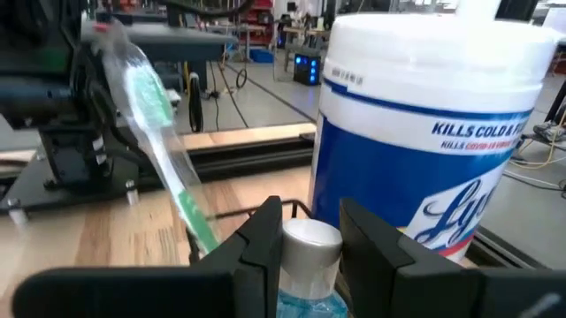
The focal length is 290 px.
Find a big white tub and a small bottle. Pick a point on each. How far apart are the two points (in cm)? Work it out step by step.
Big white tub: at (424, 132), depth ≈ 12.6 cm
Small bottle: at (309, 299), depth ≈ 9.2 cm
Offset across the image ≈ 7.9 cm
Depth offset = 12.6 - 9.2 = 3.4 cm
Total distance = √(offset across the image² + depth offset²) = √(7.9² + 3.4²) = 8.6 cm
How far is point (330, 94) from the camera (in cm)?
15.4
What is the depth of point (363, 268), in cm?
7.8
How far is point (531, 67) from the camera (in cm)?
11.8
